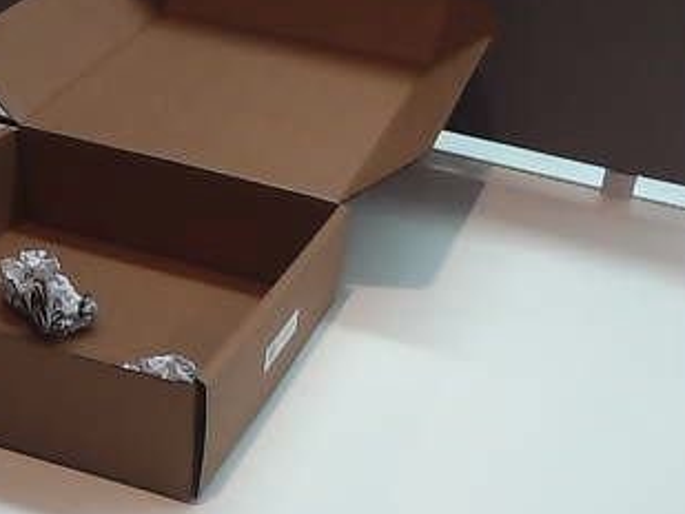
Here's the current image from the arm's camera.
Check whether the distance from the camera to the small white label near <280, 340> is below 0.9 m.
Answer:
Yes
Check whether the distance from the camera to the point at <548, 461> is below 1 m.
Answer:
Yes
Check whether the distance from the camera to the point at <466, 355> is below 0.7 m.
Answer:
Yes
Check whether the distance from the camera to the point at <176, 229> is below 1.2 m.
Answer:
Yes
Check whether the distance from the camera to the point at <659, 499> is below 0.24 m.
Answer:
No
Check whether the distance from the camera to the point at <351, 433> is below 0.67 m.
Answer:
Yes
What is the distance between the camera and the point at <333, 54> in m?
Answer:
About 0.696 m.
